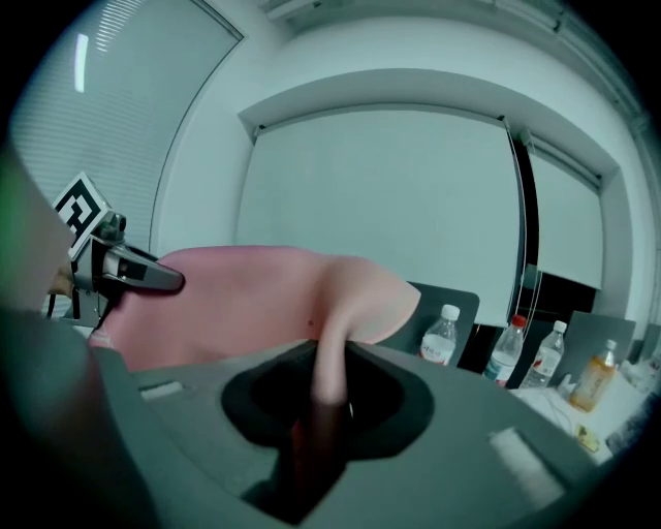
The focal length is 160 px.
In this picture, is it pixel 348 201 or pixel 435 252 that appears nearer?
pixel 435 252

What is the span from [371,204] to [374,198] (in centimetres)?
2.2

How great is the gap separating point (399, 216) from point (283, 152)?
64.1cm

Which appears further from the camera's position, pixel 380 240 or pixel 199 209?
pixel 199 209

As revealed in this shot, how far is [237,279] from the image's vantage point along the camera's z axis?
0.178 meters

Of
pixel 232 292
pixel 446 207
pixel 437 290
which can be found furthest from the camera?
pixel 446 207

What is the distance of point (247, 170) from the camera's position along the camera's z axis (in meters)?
0.797

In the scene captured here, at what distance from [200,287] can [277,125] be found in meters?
0.975

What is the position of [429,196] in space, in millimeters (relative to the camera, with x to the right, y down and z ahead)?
(334, -226, 458)

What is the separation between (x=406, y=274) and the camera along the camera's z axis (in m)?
0.495

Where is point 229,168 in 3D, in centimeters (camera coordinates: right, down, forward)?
(-56.2, -52.2, 69.6)

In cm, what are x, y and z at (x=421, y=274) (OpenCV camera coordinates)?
(30.2, 3.7, 47.7)

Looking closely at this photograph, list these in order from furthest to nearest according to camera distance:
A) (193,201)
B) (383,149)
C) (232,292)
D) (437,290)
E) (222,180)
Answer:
(222,180) > (193,201) > (383,149) > (437,290) > (232,292)

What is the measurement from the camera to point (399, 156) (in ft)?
1.592

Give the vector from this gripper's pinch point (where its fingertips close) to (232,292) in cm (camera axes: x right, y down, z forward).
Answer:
(-11.1, -1.7, 6.0)

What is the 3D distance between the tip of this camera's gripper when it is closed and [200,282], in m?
0.191

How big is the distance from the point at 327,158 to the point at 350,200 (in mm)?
227

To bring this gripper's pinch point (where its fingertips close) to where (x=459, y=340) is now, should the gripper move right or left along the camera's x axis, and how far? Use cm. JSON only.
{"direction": "right", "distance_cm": 28.9}

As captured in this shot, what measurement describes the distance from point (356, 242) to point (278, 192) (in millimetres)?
447

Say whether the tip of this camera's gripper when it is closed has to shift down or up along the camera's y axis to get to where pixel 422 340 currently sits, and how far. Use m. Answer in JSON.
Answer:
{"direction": "down", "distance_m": 0.100}

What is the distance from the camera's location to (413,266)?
48.6 centimetres

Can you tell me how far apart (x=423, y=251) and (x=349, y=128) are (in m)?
0.593

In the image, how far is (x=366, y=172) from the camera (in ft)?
1.748

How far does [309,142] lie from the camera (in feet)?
2.025

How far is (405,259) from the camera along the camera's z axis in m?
0.495

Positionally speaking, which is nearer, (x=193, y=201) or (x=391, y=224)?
(x=391, y=224)

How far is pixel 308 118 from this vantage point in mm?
618
